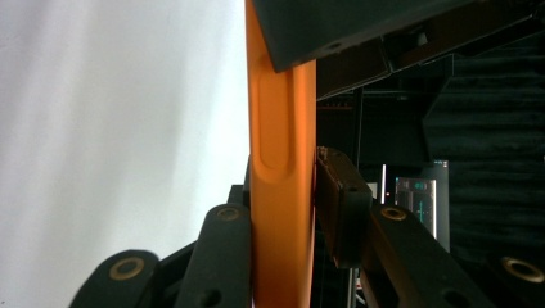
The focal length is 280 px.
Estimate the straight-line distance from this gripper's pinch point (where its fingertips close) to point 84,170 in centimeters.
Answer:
11.0

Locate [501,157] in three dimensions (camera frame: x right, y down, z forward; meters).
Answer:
(1.594, 0.026, 1.920)

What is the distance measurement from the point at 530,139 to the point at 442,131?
1.795 ft

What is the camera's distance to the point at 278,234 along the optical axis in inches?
2.45

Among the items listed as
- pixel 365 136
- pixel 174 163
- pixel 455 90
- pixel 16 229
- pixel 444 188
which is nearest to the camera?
pixel 16 229

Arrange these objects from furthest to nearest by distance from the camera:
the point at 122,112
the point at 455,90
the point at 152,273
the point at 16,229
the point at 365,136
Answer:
the point at 455,90 → the point at 365,136 → the point at 122,112 → the point at 16,229 → the point at 152,273

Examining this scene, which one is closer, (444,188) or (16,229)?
(16,229)

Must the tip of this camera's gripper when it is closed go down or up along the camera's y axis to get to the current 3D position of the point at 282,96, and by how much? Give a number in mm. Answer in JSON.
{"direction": "up", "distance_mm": 17}

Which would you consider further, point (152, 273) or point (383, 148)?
point (383, 148)

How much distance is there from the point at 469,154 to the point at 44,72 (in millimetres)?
2370

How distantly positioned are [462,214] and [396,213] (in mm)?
2322

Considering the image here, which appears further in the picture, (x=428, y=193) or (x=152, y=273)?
(x=428, y=193)

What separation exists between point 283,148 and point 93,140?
13.3 centimetres

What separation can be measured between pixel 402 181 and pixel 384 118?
1.639 ft

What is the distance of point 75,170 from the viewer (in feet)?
0.455

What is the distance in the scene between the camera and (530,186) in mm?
1880

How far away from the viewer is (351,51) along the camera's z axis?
4.83 inches

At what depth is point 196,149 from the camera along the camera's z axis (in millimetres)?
237

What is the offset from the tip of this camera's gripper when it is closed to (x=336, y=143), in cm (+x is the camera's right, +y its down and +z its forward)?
(41.0, -7.4, 171.2)

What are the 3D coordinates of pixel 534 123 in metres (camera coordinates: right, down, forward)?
(1.793, -0.203, 1.898)

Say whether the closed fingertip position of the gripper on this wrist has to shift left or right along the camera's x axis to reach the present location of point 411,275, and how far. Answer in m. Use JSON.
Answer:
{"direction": "right", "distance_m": 0.016}

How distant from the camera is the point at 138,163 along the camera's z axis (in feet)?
0.581

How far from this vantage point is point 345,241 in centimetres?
7.3

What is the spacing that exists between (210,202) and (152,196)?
0.252 ft

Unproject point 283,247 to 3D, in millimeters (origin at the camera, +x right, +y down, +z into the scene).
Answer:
(3, 21, 63)

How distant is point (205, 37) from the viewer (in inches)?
9.49

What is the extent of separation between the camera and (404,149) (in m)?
1.613
